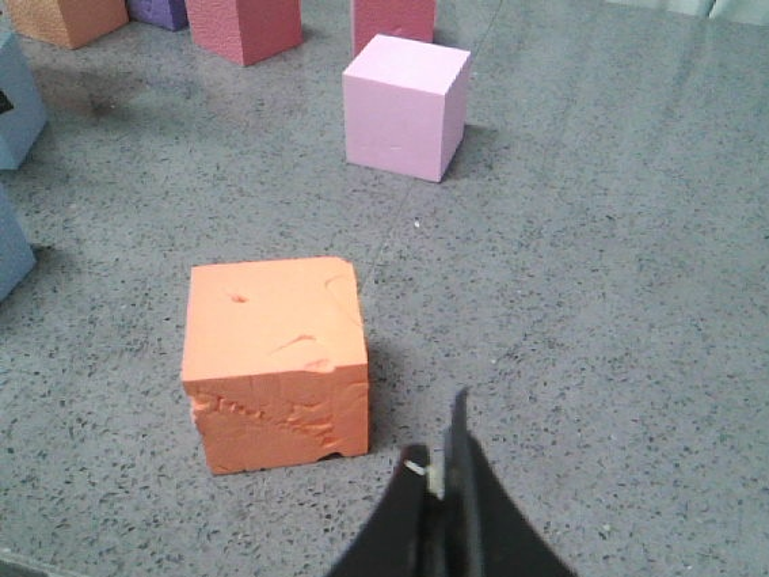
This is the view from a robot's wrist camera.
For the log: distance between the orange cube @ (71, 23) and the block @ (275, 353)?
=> 16.4 inches
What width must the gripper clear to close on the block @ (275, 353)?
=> 2.5 inches
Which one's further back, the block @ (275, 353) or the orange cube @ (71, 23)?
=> The orange cube
